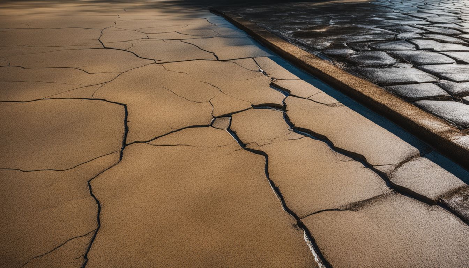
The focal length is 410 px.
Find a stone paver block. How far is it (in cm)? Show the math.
Pixel: (418, 91)
Endpoints: (385, 88), (447, 92)
Apparent span = √((447 − 385)² + (92 − 88)²) = 62 px
True span ≈ 29.0 cm
Distance = focal length × true span ÷ apparent span = 410 × 29.0 ÷ 62 = 191.8 cm
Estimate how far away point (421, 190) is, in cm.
132.9
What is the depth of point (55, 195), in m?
1.31
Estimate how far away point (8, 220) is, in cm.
122.5
